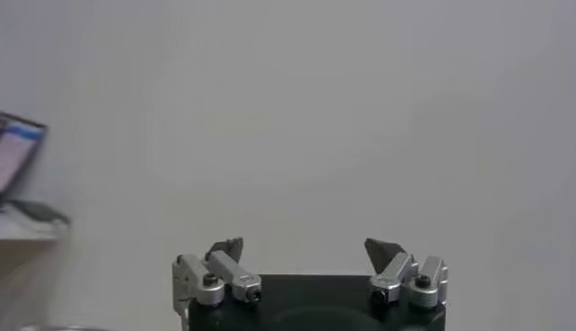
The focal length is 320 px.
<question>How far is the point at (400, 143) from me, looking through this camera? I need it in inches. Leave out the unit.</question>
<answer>19.5</answer>
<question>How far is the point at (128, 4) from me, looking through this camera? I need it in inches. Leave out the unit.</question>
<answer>34.5</answer>
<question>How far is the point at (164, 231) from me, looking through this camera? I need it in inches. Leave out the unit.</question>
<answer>26.7</answer>
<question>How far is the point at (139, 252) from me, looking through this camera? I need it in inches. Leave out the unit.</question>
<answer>27.6</answer>
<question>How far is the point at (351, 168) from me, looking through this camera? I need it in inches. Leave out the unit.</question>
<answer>20.4</answer>
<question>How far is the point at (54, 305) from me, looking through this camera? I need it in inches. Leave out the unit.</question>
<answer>31.5</answer>
